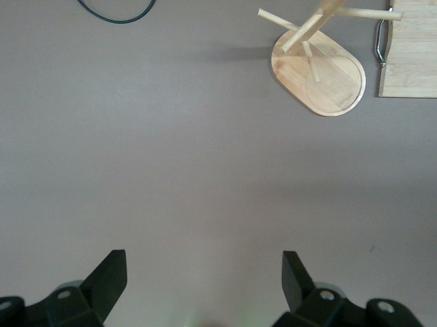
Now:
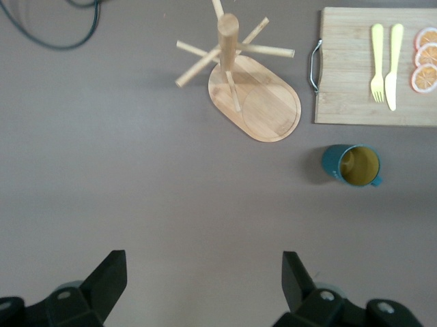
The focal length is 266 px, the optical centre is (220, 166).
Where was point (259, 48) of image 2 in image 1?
[363, 12]
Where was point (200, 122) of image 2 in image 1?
[261, 96]
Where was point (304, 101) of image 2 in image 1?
[368, 73]
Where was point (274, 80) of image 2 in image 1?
[340, 52]
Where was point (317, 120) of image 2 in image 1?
[381, 94]
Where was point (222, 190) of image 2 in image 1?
[281, 165]
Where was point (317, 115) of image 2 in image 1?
[382, 88]
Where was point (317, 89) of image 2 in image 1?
[383, 61]
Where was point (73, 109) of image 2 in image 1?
[133, 84]
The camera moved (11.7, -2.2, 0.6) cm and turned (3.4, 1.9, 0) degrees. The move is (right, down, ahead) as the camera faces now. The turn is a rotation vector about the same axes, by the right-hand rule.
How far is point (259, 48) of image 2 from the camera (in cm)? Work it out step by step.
Match in image 1: (363, 12)
Lens distortion: small
Corrected for the turn = (363, 12) rotated by (-3.4, -1.9, 0) degrees = (348, 35)
Disparity in x = 348 - 259 = 89 px
Pixels from centre = 348 - 220 = 128 px
Depth = (focal length × move right - pixels from centre × move ahead) / disparity = (266 × 11.7 - 128 × 0.6) / 89 = (3112.2 - 76.8) / 89 = 3035.4 / 89 = 34.1 cm
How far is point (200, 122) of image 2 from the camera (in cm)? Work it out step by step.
Match in image 1: (261, 96)
Lens distortion: small
Corrected for the turn = (261, 96) rotated by (-3.4, -1.9, 0) degrees = (252, 113)
Disparity in x = 252 - 200 = 52 px
Pixels from centre = 252 - 220 = 32 px
Depth = (focal length × move right - pixels from centre × move ahead) / disparity = (266 × 11.7 - 32 × 0.6) / 52 = (3112.2 - 19.2) / 52 = 3093 / 52 = 59.5 cm
